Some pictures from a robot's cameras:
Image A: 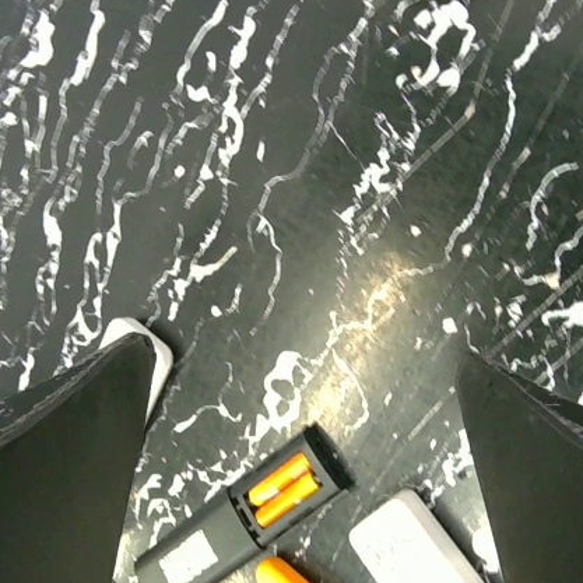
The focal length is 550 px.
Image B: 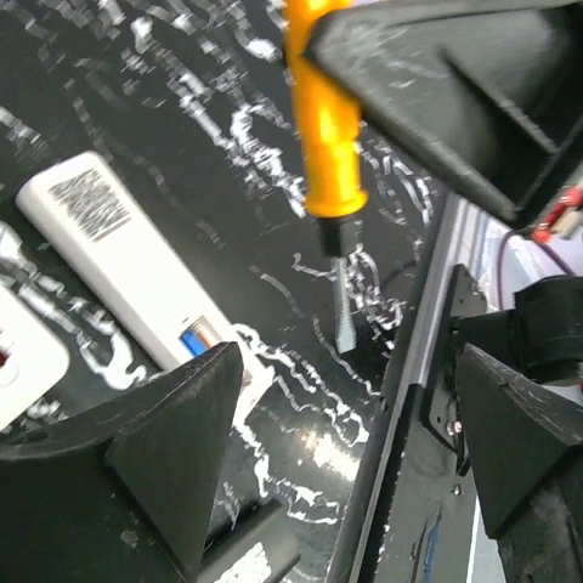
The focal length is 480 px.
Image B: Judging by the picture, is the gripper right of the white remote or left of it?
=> right
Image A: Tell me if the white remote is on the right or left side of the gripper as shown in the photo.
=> right
